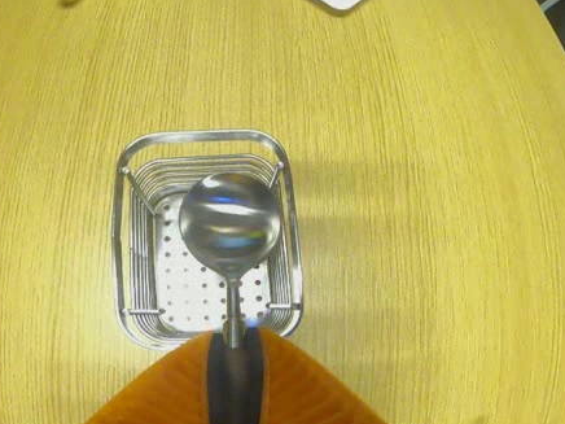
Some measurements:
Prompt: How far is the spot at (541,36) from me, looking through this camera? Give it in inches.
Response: approx. 14 in

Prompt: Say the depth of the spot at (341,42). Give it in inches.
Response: approx. 13 in

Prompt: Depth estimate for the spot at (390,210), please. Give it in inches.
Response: approx. 11 in

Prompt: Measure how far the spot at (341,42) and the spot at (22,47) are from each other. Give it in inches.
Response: approx. 11 in

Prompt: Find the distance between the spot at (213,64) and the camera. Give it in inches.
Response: approx. 12 in

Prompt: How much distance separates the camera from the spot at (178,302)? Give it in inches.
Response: approx. 10 in

